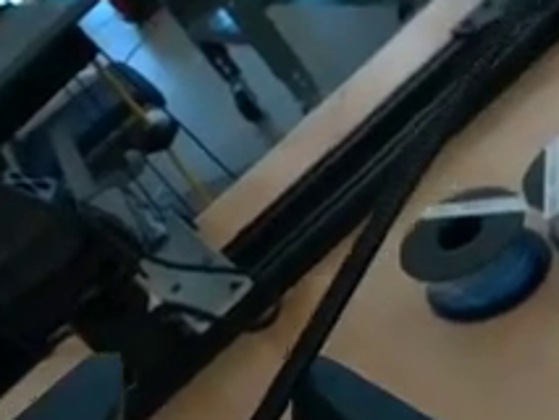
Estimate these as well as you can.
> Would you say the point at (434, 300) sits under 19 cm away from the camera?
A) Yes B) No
B
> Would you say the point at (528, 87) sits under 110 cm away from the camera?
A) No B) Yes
B
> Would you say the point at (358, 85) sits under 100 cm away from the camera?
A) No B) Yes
B
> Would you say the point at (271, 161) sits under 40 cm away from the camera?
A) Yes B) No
B
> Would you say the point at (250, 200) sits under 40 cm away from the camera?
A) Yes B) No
B
